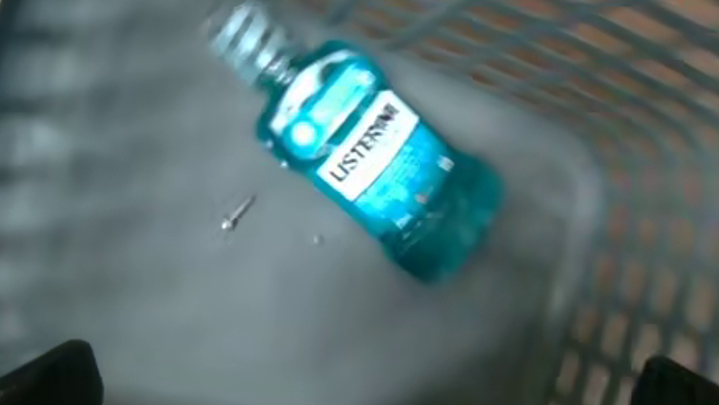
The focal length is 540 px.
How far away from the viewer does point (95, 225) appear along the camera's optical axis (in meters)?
0.281

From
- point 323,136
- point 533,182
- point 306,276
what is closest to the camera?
point 323,136

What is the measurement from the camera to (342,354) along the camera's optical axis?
323 millimetres

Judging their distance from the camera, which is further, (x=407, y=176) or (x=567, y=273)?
(x=567, y=273)

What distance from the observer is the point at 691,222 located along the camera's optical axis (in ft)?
0.959

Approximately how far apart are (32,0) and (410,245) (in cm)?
22.7

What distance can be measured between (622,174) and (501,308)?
0.115 m

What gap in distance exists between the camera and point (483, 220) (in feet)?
0.997

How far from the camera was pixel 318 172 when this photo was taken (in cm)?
28.4

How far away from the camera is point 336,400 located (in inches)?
12.74

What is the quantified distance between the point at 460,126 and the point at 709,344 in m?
0.180

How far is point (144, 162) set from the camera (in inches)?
11.25

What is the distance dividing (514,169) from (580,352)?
0.412 feet

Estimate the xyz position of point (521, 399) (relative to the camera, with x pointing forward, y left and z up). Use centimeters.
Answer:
(35.9, -10.9, -13.2)

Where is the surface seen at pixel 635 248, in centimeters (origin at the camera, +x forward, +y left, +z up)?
(32.5, -16.9, -2.8)

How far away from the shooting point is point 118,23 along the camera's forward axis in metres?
0.276

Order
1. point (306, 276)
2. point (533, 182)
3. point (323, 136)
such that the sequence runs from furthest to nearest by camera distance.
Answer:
1. point (533, 182)
2. point (306, 276)
3. point (323, 136)

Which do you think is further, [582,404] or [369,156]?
[582,404]

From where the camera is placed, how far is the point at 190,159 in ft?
0.959

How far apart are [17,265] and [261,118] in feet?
0.470

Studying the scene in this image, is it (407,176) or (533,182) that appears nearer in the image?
(407,176)

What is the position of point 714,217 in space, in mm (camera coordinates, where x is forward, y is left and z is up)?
(279, -189, -8)
